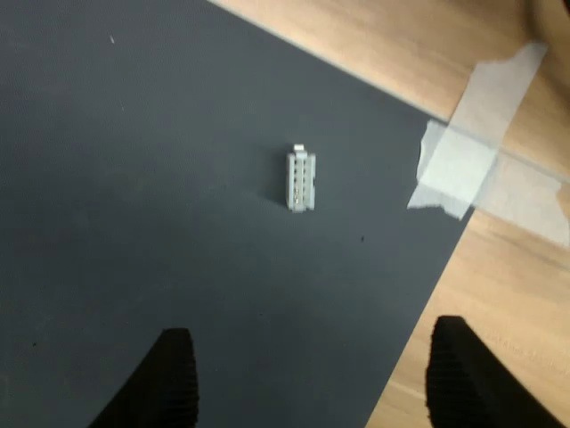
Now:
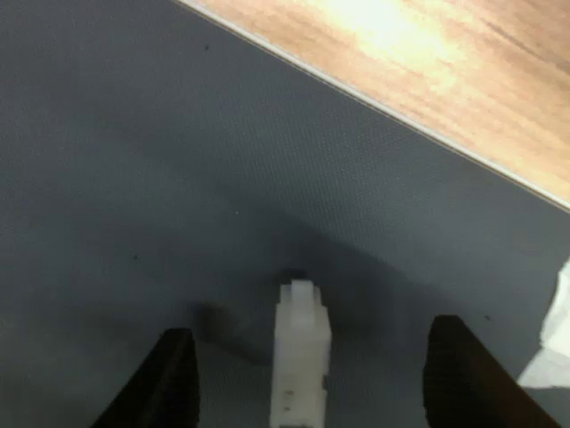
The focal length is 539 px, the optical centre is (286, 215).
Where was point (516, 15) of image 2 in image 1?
[369, 23]
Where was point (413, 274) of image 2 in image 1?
[337, 146]
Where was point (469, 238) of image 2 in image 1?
[361, 126]
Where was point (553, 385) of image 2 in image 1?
[411, 205]
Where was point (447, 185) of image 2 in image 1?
[348, 101]
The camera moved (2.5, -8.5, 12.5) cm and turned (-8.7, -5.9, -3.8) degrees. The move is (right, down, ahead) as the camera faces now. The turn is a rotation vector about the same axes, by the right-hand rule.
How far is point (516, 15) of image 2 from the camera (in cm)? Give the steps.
In image 1: (369, 23)
Lens distortion: small
Without the rotation = (369, 23) rotated by (8.7, 5.9, 3.8) degrees = (452, -73)
Shift in y = -73 - 15 = -88 px
Pixels from centre = -73 - 215 = -288 px
Depth = (focal length · move down - pixels from centre · move ahead) / shift = (539 · (-8.5) - (-288) · 12.5) / (-88) = (-4581.5 - (-3600)) / (-88) = -981.5 / (-88) = 11.2 cm
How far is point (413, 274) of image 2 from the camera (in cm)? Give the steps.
In image 1: (337, 146)
Lens distortion: small
Without the rotation = (337, 146) rotated by (8.7, 5.9, 3.8) degrees = (404, 64)
Shift in y = 64 - 274 = -210 px
Pixels from centre = 64 - 215 = -151 px
Depth = (focal length · move down - pixels from centre · move ahead) / shift = (539 · (-8.5) - (-151) · 12.5) / (-210) = (-4581.5 - (-1887.5)) / (-210) = -2694 / (-210) = 12.8 cm
